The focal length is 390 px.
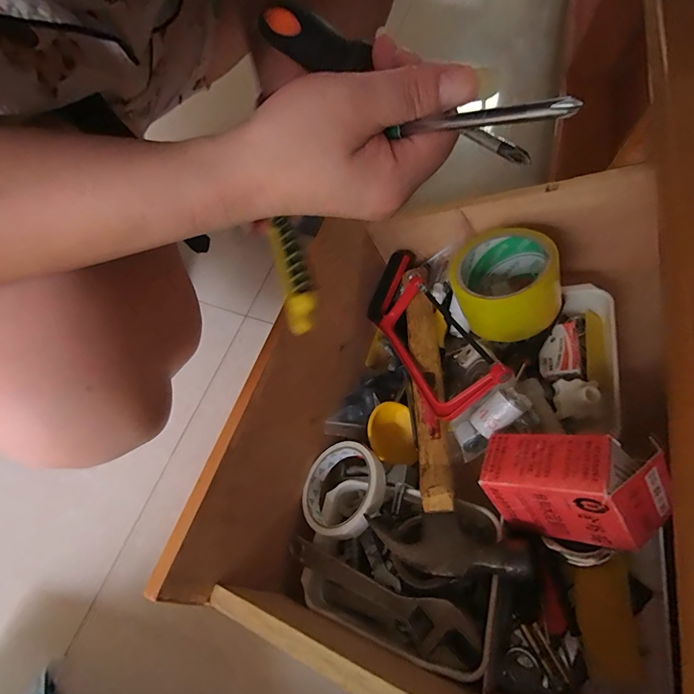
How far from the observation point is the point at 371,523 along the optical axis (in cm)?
33.8

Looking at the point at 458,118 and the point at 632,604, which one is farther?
the point at 632,604

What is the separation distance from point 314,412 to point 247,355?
0.606 ft

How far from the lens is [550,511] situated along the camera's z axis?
0.913 ft

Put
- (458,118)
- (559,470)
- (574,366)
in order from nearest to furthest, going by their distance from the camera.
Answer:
(458,118)
(559,470)
(574,366)

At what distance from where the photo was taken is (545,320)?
37.5 centimetres

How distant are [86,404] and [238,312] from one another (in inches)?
14.44

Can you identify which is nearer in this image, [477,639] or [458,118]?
[458,118]

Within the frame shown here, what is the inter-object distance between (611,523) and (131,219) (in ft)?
1.092

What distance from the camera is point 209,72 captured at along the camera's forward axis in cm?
43.1

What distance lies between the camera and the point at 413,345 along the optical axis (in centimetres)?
42.6

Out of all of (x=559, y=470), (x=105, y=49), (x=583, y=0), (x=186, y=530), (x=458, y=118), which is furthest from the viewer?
(x=583, y=0)

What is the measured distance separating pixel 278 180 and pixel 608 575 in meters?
0.353

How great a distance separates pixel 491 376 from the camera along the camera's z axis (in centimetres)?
31.8

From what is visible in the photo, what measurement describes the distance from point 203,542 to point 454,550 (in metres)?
0.197

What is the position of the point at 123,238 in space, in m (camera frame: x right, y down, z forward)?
(-0.108, -0.053, 0.186)

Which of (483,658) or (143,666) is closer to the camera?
(483,658)

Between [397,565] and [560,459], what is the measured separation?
0.167 m

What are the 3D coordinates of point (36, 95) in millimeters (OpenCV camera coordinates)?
(-145, -118, 180)

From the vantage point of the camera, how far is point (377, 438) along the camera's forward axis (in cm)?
42.1

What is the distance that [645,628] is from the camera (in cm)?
26.6

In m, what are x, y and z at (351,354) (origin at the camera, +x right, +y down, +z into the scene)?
(0.006, 0.010, 0.486)

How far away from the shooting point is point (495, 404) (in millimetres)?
326
